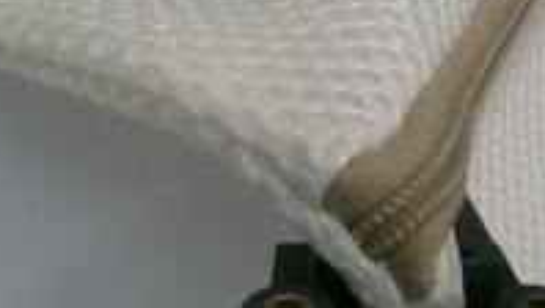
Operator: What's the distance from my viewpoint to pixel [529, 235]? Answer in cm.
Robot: approximately 12.7 centimetres
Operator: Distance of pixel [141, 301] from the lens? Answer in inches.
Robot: approximately 4.7 inches
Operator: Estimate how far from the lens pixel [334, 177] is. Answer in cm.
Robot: approximately 7.2 centimetres
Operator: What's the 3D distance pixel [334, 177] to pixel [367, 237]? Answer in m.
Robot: approximately 0.009 metres
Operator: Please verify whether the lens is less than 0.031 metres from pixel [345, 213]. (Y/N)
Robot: N
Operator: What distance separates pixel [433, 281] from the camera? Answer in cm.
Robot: approximately 7.3 centimetres
